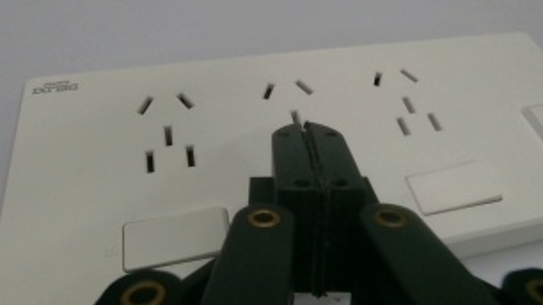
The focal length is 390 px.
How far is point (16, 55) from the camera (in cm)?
17.4
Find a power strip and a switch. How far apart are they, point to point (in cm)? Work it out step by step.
Power strip: at (485, 148), depth ≈ 13.4 cm
Switch: at (458, 187), depth ≈ 12.3 cm
Difference in the image plane ≈ 1.9 cm
Depth difference = 13.4 − 12.3 = 1.1 cm
Total distance = √(difference in the image plane² + depth difference²) = √(1.9² + 1.1²) = 2.2 cm
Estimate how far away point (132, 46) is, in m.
0.18
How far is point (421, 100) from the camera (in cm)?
14.5
